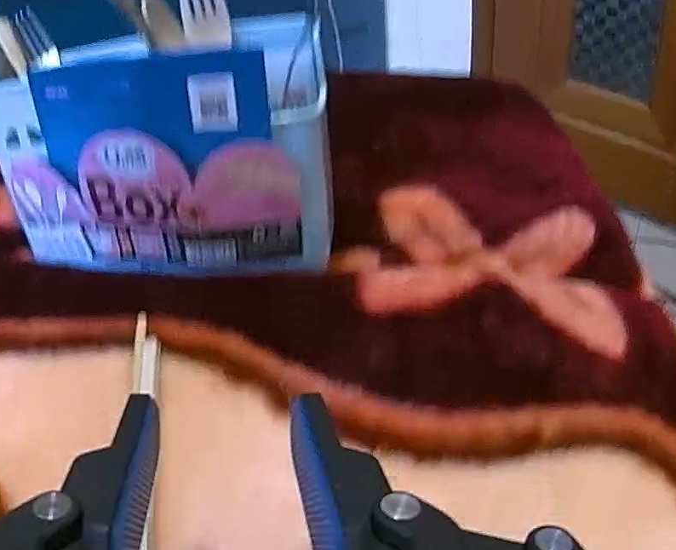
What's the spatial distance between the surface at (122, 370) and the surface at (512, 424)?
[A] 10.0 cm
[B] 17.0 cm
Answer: B
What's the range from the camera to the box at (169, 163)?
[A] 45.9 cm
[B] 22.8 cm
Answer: B
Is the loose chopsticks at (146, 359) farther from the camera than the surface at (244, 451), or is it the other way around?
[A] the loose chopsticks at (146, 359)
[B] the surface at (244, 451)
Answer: A
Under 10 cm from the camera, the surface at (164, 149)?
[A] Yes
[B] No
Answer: B
